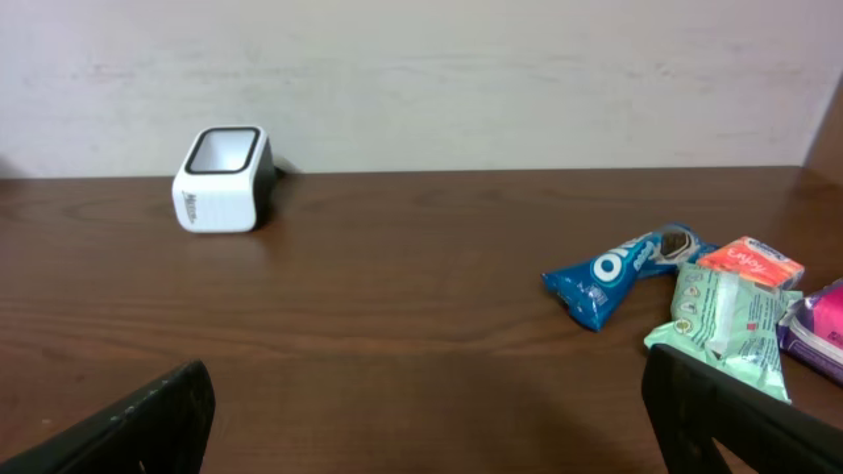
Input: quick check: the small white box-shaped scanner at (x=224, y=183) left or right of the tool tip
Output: left
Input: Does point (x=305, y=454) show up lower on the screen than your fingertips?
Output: yes
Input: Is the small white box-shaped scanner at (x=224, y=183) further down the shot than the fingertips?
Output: no
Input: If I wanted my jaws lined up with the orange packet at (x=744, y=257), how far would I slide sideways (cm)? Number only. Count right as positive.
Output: 28.3
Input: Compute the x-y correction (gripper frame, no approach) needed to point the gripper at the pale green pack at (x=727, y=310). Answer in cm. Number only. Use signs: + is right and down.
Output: 22.0, 10.3
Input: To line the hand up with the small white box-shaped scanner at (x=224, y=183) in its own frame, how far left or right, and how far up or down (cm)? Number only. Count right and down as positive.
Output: -20.8, 6.7
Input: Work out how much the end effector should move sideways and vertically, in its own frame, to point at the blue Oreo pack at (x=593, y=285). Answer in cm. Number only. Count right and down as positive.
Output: 13.9, 10.7
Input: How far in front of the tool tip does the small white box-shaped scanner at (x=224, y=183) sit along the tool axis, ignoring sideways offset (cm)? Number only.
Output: 36.1
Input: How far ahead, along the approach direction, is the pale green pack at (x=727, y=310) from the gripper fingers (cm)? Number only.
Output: 18.3
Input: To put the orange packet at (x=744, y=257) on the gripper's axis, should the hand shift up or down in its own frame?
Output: down
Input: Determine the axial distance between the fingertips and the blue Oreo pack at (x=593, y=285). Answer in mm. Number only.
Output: 223
